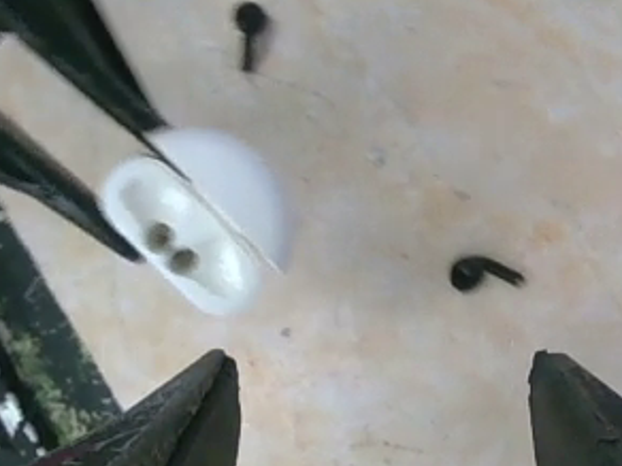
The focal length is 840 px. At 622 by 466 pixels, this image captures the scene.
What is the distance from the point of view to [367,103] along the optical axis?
1.269 ft

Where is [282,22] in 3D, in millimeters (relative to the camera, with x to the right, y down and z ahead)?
(-13, -99, 400)

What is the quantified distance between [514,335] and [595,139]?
94 mm

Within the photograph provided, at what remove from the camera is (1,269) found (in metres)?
0.43

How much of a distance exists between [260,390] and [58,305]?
4.32 inches

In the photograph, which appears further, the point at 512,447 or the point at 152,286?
the point at 152,286

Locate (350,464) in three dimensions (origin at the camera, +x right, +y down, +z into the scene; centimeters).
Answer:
(1.8, 10.4, 37.2)

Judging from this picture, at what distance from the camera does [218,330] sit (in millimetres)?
392

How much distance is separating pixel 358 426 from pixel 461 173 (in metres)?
0.12

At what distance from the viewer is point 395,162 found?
0.38 m

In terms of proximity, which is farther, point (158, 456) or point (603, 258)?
point (603, 258)

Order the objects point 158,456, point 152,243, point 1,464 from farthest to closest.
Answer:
1. point 1,464
2. point 152,243
3. point 158,456

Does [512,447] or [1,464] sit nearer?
[512,447]

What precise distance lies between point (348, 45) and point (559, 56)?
9.7 cm

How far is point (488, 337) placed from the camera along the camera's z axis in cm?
36.3

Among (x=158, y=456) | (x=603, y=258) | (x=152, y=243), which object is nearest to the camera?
(x=158, y=456)

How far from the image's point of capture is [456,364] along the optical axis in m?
0.36

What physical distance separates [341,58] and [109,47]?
6.46 inches

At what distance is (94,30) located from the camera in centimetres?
24.3

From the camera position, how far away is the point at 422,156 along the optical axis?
37.8cm

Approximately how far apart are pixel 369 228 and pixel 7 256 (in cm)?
18.1

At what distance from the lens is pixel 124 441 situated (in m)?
0.10

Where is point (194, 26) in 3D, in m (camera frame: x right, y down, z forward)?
(-0.054, -0.099, 0.410)
